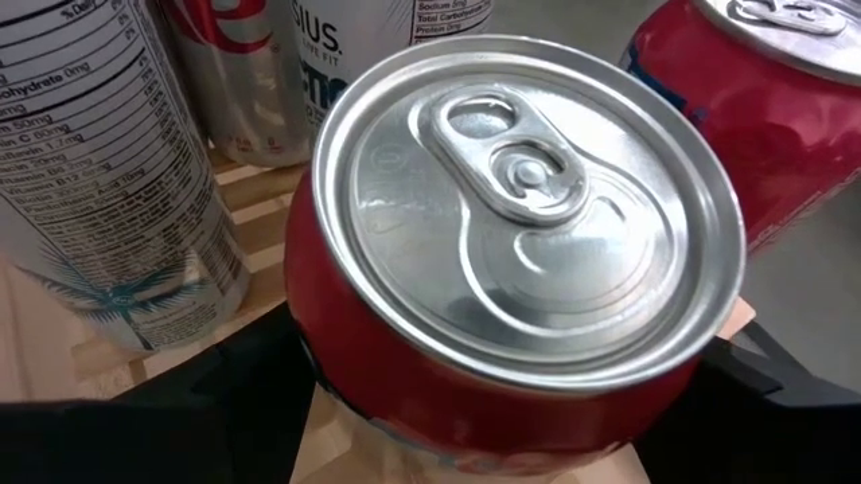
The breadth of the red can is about 6.1 cm.
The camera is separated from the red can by 6.4 cm.
